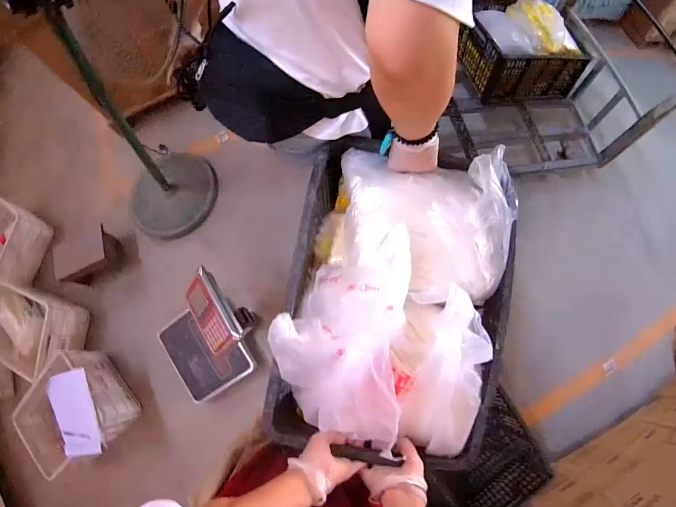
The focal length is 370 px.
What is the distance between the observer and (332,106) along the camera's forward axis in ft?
1.654

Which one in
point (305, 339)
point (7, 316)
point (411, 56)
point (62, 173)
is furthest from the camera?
point (62, 173)

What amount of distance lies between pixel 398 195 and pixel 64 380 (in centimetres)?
135.2

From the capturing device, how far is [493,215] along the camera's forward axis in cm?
53.6

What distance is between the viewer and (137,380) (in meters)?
1.320

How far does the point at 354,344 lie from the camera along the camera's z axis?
1.293 feet

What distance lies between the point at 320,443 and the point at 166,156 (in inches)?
59.74

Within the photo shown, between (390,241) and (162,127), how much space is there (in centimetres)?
147.8

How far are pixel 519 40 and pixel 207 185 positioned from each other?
1392 millimetres

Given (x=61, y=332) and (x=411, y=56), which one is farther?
(x=61, y=332)

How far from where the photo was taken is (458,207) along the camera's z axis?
1.792 feet

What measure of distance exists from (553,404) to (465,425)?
190.6 centimetres

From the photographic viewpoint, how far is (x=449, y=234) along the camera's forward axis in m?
0.537

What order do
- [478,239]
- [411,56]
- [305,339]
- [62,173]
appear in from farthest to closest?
1. [62,173]
2. [478,239]
3. [305,339]
4. [411,56]

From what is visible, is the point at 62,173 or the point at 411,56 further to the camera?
the point at 62,173

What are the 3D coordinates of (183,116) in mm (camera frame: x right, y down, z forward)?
(-683, -642, 1486)

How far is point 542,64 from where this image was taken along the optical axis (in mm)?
1114

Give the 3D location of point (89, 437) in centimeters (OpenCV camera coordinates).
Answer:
(-89.6, 65.4, 97.8)

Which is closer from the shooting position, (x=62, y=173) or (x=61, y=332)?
(x=61, y=332)

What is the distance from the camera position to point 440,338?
45.1 centimetres

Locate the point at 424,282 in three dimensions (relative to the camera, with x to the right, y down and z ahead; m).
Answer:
(0.127, 0.041, 0.525)

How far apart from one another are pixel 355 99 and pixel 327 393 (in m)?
0.405

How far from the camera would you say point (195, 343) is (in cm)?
123.4
